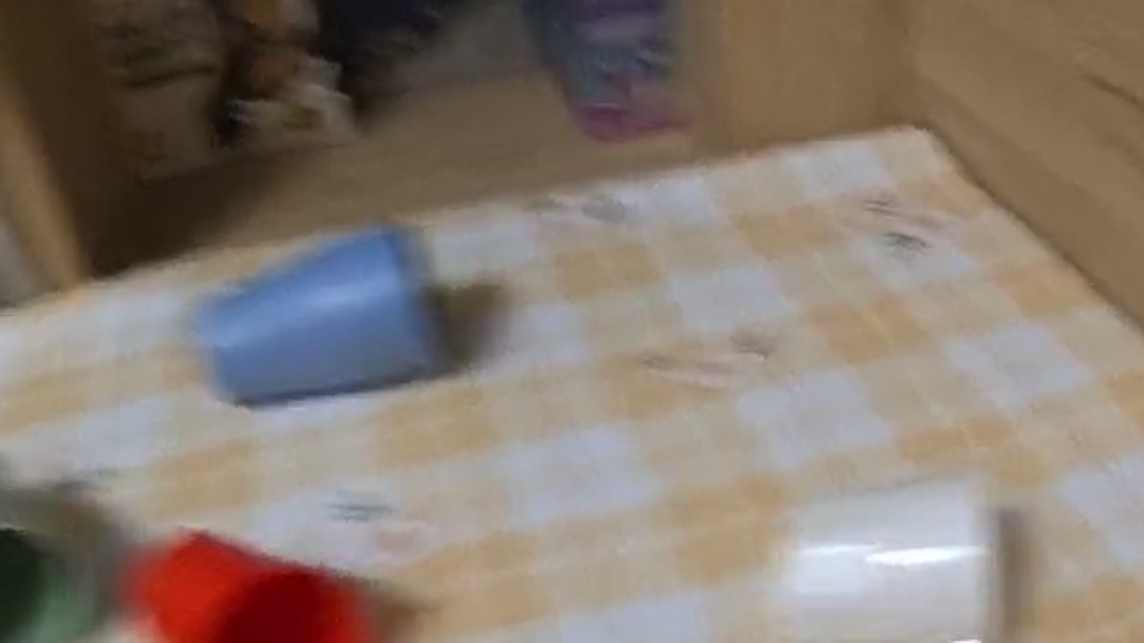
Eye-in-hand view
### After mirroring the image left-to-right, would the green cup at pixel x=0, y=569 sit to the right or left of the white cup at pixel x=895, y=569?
right

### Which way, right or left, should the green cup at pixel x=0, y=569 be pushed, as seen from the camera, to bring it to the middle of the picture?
right

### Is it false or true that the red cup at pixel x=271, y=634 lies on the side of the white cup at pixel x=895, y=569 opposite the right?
true

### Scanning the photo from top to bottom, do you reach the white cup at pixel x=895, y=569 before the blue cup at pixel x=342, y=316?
no

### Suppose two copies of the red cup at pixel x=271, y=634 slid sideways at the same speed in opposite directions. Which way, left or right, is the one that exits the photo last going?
right

